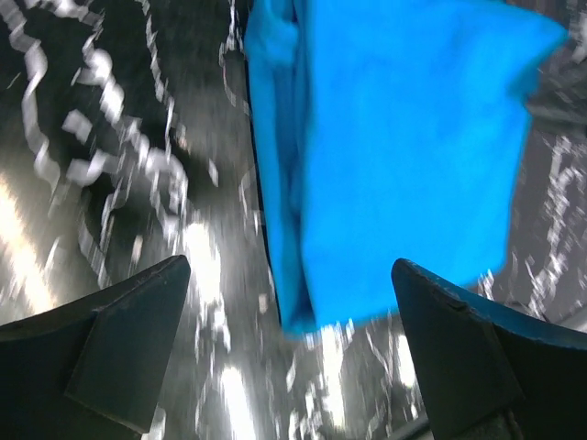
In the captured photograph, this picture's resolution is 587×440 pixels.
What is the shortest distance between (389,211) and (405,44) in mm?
98

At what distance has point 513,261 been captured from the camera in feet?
1.254

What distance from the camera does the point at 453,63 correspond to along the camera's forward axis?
0.717 ft

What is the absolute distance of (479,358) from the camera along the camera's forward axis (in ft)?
0.274

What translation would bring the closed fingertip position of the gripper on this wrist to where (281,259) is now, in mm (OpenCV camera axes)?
(-7, 4, 78)

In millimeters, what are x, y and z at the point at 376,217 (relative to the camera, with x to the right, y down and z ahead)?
(51, -4, 222)

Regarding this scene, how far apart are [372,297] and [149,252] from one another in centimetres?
14.2

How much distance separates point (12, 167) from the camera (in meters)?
0.159

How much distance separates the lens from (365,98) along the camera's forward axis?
0.196 meters

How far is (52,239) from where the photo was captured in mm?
174

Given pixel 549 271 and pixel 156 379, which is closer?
pixel 156 379

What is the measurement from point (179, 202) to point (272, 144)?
6.2 cm

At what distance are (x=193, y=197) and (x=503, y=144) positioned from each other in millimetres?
218

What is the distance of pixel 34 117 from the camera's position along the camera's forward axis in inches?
6.22

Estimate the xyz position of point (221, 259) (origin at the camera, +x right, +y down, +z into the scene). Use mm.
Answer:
(-45, 22, 219)

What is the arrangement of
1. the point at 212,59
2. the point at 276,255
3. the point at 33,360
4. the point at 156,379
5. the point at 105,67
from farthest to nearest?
the point at 276,255 → the point at 212,59 → the point at 105,67 → the point at 156,379 → the point at 33,360

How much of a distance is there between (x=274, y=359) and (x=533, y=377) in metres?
0.215

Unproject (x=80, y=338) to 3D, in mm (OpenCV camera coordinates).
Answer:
(-45, 24, 75)

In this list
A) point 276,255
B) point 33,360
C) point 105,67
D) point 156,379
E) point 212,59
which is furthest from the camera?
point 276,255

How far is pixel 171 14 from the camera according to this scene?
6.81 inches

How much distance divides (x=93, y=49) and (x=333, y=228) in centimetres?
15.0

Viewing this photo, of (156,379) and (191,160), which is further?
(191,160)

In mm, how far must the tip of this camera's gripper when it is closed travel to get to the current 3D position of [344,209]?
73

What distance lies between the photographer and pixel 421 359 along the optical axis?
12.0 centimetres

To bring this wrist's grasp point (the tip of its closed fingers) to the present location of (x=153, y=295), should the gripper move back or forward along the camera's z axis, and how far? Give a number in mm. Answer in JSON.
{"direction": "back", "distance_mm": 37}

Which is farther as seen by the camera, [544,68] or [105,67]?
[544,68]

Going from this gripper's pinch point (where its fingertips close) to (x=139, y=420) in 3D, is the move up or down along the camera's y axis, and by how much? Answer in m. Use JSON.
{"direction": "down", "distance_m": 0.039}
